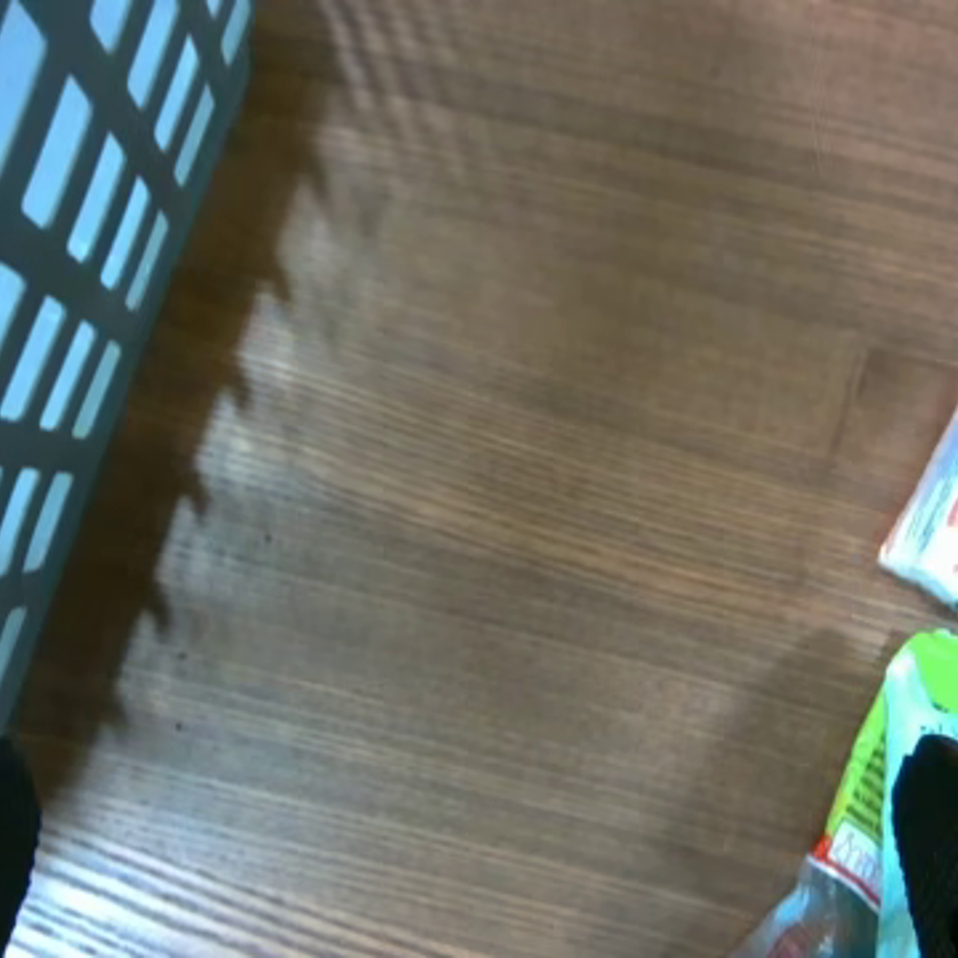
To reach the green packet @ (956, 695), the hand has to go right.
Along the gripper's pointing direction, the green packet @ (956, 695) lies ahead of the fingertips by 13 centimetres.
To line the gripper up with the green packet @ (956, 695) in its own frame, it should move 15 centimetres right and 10 centimetres down.
